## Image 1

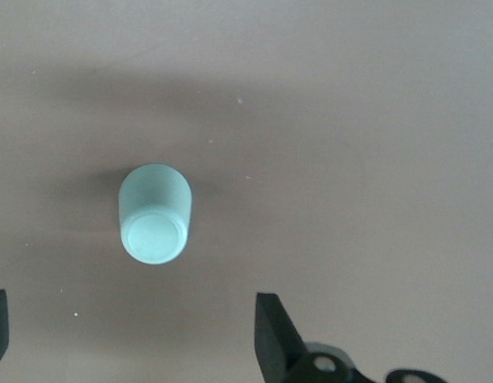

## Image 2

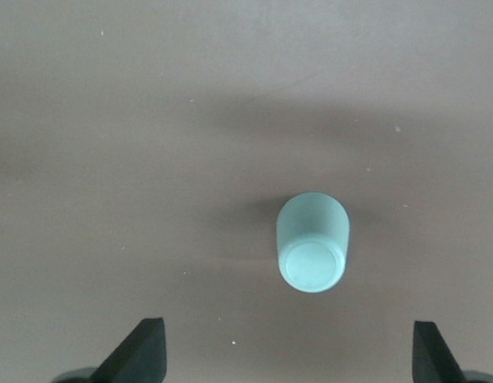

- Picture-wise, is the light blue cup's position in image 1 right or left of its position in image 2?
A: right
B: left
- B
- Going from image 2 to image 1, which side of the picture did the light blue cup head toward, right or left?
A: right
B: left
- B
